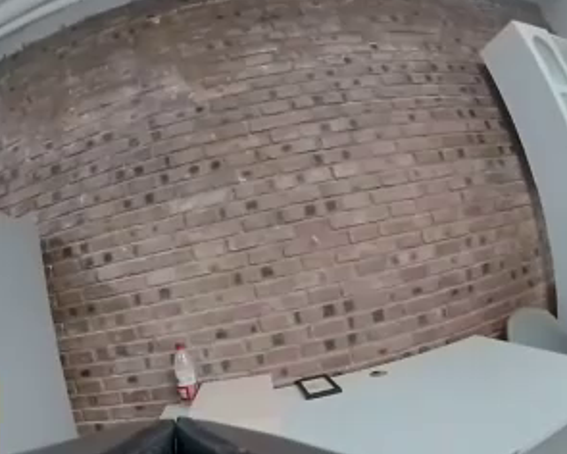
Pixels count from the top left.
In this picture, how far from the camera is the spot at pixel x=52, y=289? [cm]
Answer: About 84.1 cm.
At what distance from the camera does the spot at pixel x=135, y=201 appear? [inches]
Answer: Somewhere near 38.3 in.
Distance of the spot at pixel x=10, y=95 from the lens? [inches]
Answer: Roughly 37.8 in.
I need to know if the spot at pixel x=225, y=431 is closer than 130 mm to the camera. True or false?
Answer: true
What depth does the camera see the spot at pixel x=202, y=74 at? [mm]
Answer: I'd estimate 1127 mm.
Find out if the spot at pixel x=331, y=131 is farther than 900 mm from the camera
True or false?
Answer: true
